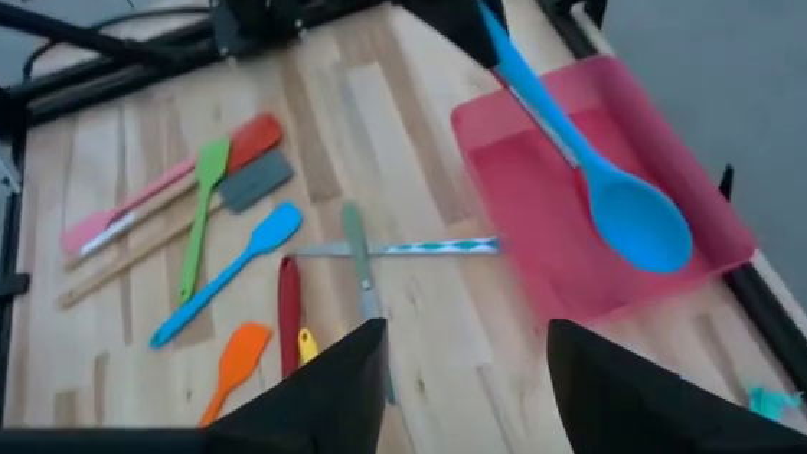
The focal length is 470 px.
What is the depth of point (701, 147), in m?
1.512
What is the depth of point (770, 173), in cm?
144.1
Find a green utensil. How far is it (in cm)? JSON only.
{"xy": [215, 153], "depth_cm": 57.0}
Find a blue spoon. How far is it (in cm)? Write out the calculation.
Position in the image: (275, 228)
Edges: (150, 345), (297, 209)
Size in the image = √((297 − 150)² + (345 − 209)²) = 200 px
True size ≈ 20.9 cm
Depth = focal length × true size ÷ size in the image = 470 × 20.9 ÷ 200 = 49.1 cm
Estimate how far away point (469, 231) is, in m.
0.494
